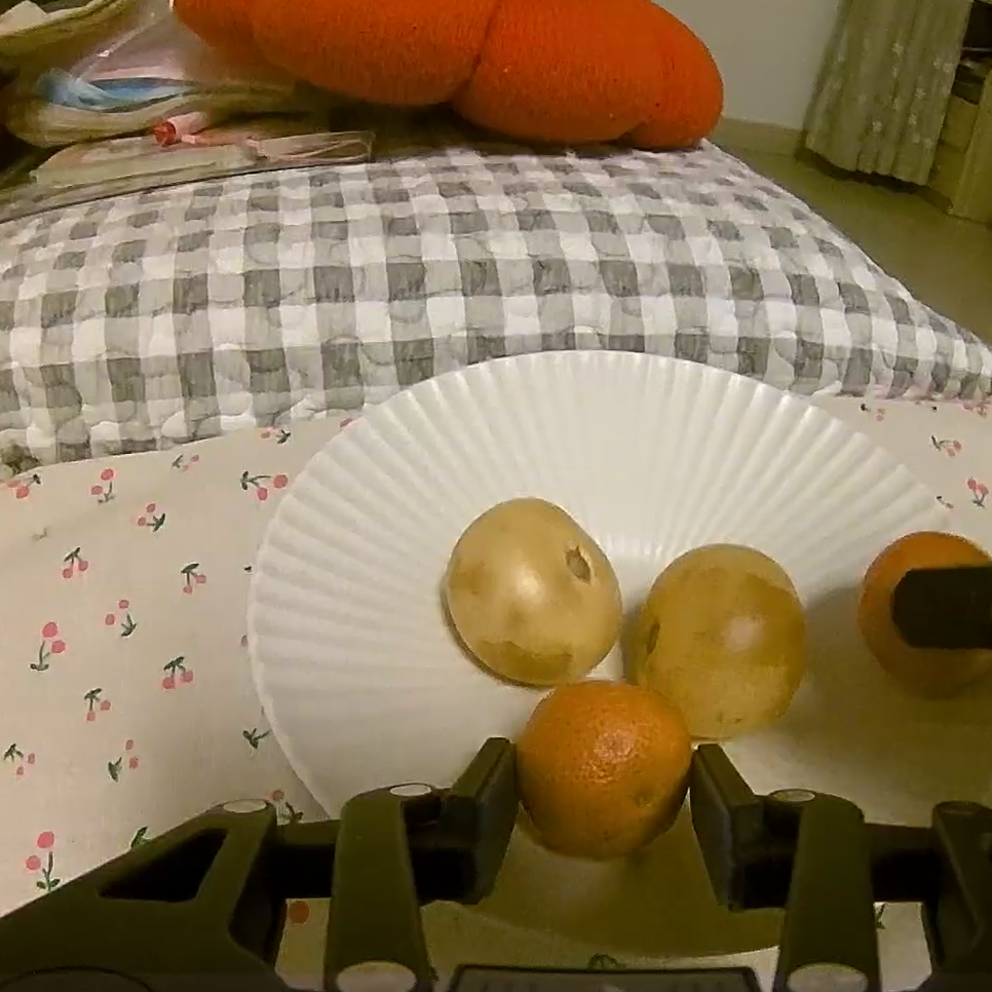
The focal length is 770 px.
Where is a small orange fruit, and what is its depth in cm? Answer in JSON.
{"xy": [601, 750], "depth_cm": 13.0}
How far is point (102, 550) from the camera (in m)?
0.231
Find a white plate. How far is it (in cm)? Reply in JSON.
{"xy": [669, 457], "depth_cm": 26.3}
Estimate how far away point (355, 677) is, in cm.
18.1
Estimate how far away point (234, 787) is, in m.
0.187
